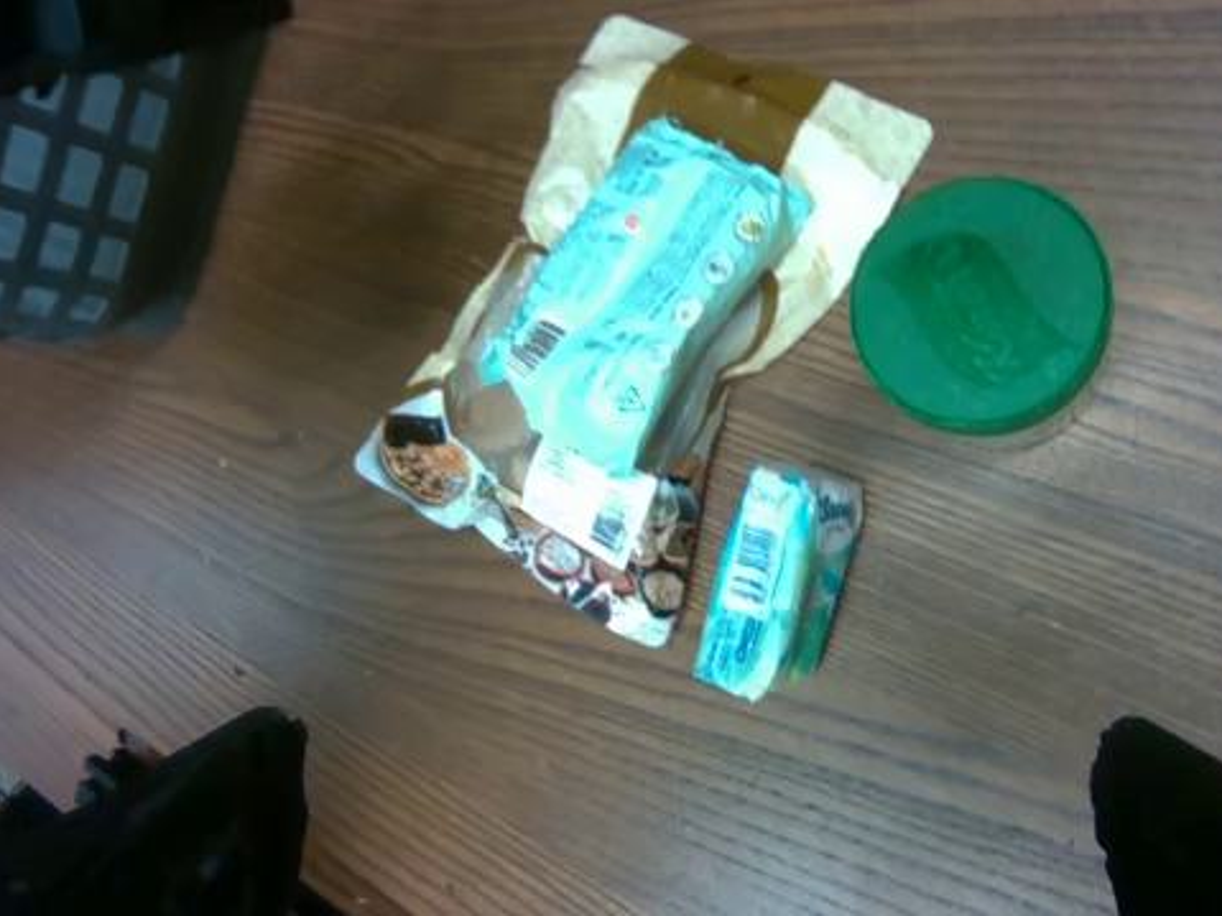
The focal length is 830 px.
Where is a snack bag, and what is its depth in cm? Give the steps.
Pixel: (514, 460)
Endpoints: (508, 554), (765, 67)
Apparent size = sqrt((765 - 508)^2 + (554 - 67)^2) = 551 px
Actual size: about 21.6 cm
Distance from the camera = focal length * actual size / apparent size = 830 * 21.6 / 551 = 32.5 cm
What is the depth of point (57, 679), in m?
0.492
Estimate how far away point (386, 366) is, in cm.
39.8
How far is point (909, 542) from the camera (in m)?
0.296
